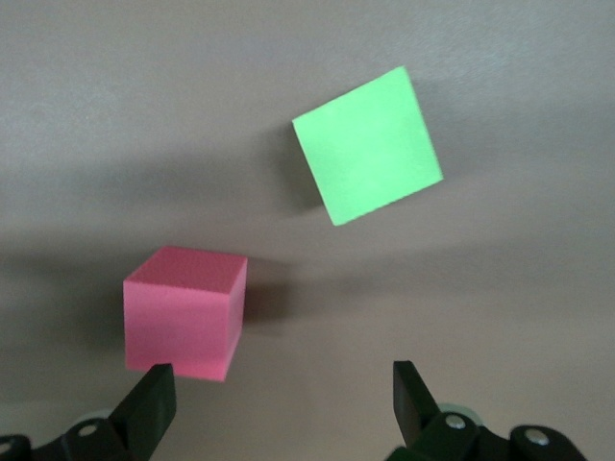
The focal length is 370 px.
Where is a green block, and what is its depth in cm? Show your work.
Location: (368, 149)
Endpoints: (312, 171), (423, 122)
Apparent size = sqrt((423 - 312)^2 + (171 - 122)^2) = 121 px
Actual size ≈ 5.9 cm
Depth = focal length * actual size / apparent size = 370 * 5.9 / 121 = 18.0 cm
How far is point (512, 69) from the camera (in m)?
0.22
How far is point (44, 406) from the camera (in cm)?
29.8
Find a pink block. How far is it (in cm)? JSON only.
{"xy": [184, 297], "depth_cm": 20.0}
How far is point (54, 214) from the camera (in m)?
0.25
